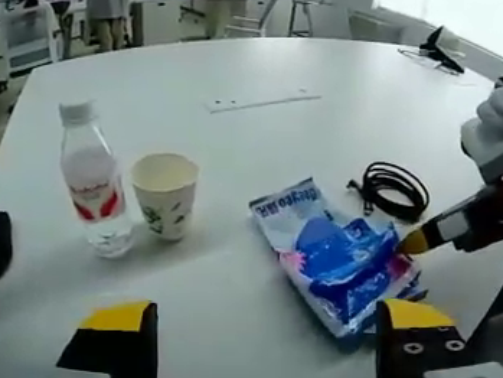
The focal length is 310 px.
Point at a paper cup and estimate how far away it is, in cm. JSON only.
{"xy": [165, 195], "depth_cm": 27.9}
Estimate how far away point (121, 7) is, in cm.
225.2
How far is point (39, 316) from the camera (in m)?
0.217
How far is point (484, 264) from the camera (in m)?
0.338
